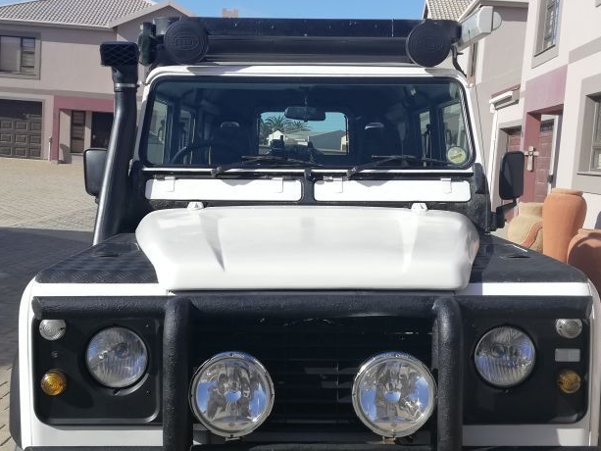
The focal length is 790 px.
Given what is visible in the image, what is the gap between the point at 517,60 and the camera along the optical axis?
20.8 m

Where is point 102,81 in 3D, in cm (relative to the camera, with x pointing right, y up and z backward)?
(-783, 568, -3117)

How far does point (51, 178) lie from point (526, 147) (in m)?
16.0

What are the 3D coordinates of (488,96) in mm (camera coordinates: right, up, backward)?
(4748, 3252, -19884)

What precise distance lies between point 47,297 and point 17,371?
308 mm

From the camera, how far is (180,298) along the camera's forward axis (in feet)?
8.00

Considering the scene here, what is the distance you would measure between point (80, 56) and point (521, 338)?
31.0 metres

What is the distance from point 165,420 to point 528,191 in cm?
1338

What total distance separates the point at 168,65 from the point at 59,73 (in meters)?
29.1

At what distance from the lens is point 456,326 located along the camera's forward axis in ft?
7.81

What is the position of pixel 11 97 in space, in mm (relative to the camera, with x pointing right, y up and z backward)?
(-11540, 5105, -31464)

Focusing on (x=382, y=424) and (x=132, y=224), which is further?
(x=132, y=224)

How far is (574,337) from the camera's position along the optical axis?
252 centimetres

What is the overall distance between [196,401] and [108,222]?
1.49 meters

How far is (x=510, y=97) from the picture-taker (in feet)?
51.6

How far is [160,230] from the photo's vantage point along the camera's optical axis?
10.00 ft

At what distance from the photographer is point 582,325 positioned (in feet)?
8.30

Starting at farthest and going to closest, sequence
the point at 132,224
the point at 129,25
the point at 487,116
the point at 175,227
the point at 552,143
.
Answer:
1. the point at 129,25
2. the point at 487,116
3. the point at 552,143
4. the point at 132,224
5. the point at 175,227

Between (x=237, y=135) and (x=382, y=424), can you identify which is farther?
(x=237, y=135)

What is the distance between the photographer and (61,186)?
74.9ft

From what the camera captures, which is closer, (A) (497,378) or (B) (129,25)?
(A) (497,378)

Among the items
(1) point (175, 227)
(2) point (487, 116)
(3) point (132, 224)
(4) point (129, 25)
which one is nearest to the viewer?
(1) point (175, 227)

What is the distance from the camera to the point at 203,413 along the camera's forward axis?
239 centimetres
